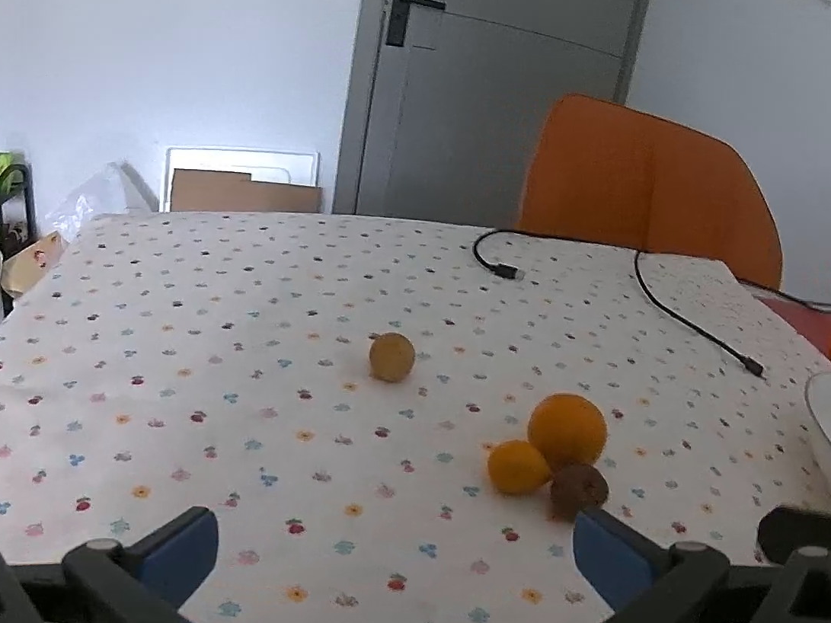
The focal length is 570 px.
**Question:** After mirroring the image left-to-right, would the dark brown-red fruit at <580, 489> sit to the left or right of the yellowish-brown round fruit at <391, 358>?
**Answer:** left

**Question:** In the horizontal range covered by the dark brown-red fruit at <580, 489> and the yellowish-brown round fruit at <391, 358>, is the yellowish-brown round fruit at <391, 358> at the left or right end?
**Answer:** left

**Question:** If pixel rows were numbered from the bottom of the photo upward, which of the yellowish-brown round fruit at <391, 358> or the dark brown-red fruit at <580, 489> would sit on a higher-numbered row?
**Answer:** the yellowish-brown round fruit

